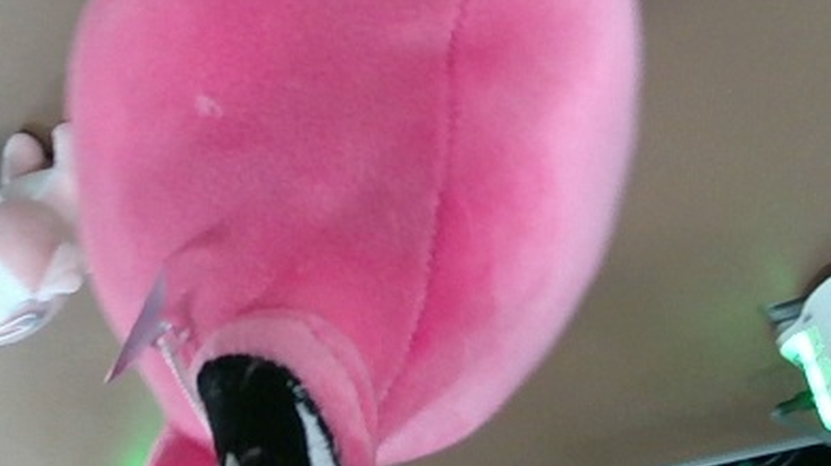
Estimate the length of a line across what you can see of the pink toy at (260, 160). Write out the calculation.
Actual size: about 12.9 cm
Endpoints: (81, 24), (532, 366)
Apparent size = sqrt((532 - 81)^2 + (366 - 24)^2) = 566 px
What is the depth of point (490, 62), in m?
0.17
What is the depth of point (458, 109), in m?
0.16
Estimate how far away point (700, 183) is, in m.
0.57
